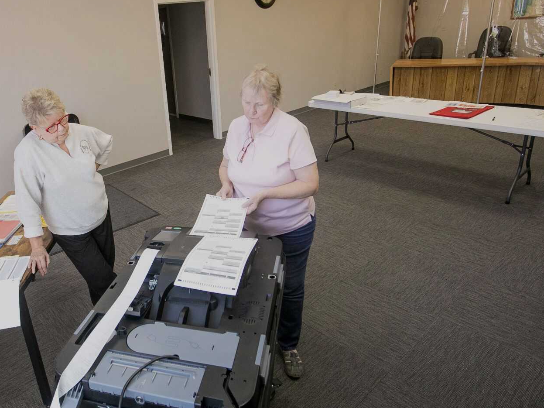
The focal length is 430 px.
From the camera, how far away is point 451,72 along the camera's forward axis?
22.6 feet

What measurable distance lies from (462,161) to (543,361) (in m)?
3.01

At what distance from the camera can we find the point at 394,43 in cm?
873

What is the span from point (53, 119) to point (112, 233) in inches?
26.3

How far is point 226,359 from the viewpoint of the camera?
90 centimetres

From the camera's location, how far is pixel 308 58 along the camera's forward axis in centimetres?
692

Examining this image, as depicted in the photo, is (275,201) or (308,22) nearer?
(275,201)

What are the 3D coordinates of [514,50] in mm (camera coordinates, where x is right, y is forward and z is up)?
(3499, 6616, 2217)

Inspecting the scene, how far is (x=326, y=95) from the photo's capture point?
469 centimetres

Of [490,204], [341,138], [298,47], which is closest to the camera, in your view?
[490,204]

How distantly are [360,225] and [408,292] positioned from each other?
2.97 ft

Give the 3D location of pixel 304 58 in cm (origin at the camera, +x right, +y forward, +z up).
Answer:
(49, 685, 227)

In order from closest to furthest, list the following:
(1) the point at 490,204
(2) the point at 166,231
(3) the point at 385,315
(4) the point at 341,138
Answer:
(2) the point at 166,231, (3) the point at 385,315, (1) the point at 490,204, (4) the point at 341,138

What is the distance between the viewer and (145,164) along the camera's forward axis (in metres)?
4.99

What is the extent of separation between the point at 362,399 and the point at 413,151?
12.3ft

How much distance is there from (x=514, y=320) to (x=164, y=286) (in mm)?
2102

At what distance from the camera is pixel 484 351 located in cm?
221

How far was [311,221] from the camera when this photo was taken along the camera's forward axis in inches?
71.0

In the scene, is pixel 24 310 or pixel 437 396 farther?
pixel 437 396

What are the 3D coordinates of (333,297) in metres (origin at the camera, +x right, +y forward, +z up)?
(0.36, 2.59, -0.57)

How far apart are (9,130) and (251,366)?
3.92 metres

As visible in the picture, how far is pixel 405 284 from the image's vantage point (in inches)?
107

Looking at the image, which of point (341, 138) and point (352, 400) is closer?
point (352, 400)
